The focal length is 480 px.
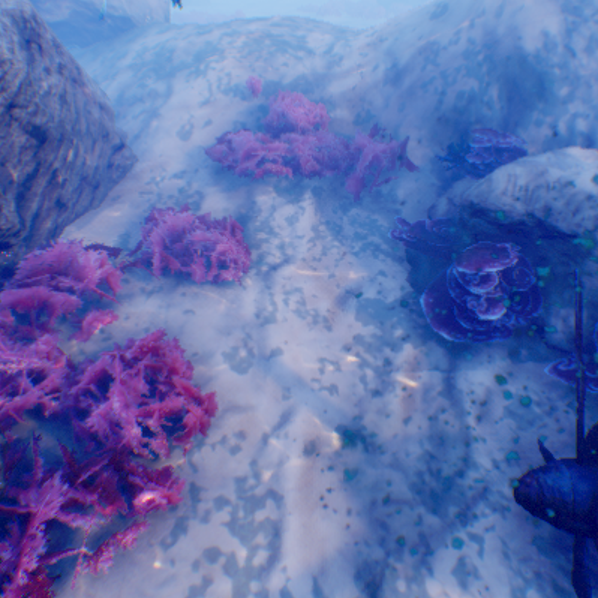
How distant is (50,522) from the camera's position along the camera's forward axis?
13.1 feet

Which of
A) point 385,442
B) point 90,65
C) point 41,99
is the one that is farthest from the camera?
point 90,65

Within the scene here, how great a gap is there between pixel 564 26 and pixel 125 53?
10.7m

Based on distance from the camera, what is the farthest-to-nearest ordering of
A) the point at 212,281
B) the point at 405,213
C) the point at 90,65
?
the point at 90,65 > the point at 405,213 > the point at 212,281

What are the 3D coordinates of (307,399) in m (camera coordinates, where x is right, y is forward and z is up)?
(0.12, 5.36, -1.05)

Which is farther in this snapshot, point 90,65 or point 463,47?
point 90,65

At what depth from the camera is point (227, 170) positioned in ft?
28.1

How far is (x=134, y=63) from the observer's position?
11.8 m

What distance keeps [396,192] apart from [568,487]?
17.9ft

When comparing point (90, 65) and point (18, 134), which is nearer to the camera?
point (18, 134)

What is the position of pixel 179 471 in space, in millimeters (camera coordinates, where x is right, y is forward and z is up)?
(-1064, 4624, -1523)

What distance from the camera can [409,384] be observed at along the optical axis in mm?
5504

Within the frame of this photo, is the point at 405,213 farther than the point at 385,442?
Yes

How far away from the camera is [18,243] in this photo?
5.76 meters

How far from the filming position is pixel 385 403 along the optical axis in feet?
17.6

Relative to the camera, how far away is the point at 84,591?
3849mm

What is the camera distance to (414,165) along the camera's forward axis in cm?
806

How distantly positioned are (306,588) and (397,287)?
3.94 meters

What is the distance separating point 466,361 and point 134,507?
375cm

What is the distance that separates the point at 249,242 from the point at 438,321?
3148 mm

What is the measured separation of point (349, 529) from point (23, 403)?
120 inches

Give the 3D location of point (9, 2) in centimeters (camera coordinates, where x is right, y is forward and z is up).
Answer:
(-346, 561, 359)

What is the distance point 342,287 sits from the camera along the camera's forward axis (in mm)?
6840
